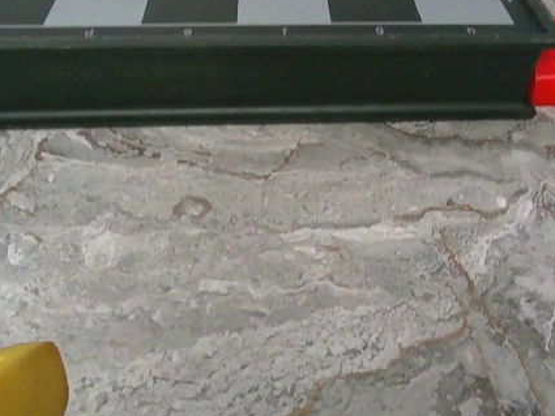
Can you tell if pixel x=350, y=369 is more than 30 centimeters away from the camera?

No.

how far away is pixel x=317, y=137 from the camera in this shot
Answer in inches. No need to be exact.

9 inches, roughly.

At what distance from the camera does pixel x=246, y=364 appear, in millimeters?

Looks like 165 millimeters.

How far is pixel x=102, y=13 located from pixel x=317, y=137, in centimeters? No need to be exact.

Looks like 11 centimeters.

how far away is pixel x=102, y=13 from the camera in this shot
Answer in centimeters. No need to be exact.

I'd estimate 22 centimeters.

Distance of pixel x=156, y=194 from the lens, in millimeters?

About 207 millimeters from the camera.

